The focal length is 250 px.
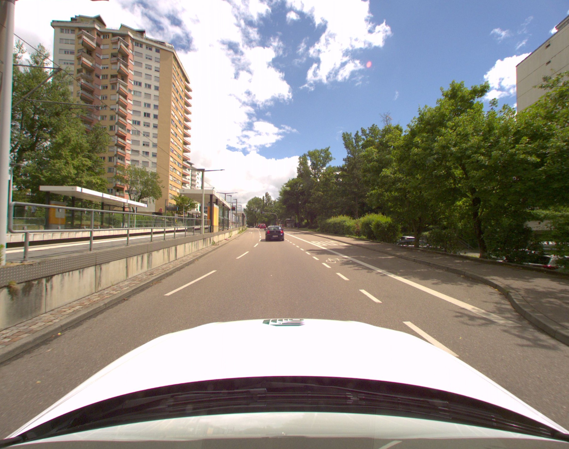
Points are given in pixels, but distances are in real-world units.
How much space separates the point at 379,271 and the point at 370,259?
2.85m

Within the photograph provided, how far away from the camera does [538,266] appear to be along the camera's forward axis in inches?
323

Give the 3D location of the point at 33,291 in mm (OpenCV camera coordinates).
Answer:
(-3917, 1036, 3871)

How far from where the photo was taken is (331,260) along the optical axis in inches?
417

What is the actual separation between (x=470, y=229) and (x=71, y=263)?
13084 millimetres

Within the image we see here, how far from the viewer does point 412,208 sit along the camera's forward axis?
43.9 ft

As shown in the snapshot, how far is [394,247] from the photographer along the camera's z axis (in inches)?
585

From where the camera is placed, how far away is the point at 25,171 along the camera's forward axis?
2749 cm

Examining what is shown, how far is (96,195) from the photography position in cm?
1868

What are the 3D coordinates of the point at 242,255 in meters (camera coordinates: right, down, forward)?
(-2.09, 1.54, 12.44)

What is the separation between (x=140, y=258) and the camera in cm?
727

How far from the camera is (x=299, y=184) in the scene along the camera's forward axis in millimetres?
68710

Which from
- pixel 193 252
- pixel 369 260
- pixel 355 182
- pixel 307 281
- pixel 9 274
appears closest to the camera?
pixel 9 274

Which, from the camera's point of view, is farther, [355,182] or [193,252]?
[355,182]

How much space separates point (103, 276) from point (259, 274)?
12.8 ft

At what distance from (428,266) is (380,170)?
7636 millimetres

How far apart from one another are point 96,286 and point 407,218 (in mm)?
16128

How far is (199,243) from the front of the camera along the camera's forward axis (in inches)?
553

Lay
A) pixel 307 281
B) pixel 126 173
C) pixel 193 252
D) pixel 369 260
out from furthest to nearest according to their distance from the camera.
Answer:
1. pixel 126 173
2. pixel 193 252
3. pixel 369 260
4. pixel 307 281

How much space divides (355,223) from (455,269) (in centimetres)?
1901

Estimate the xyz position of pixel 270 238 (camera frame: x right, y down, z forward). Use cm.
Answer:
(-124, 125, 2212)

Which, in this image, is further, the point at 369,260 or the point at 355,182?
the point at 355,182

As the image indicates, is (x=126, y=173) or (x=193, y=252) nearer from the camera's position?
(x=193, y=252)
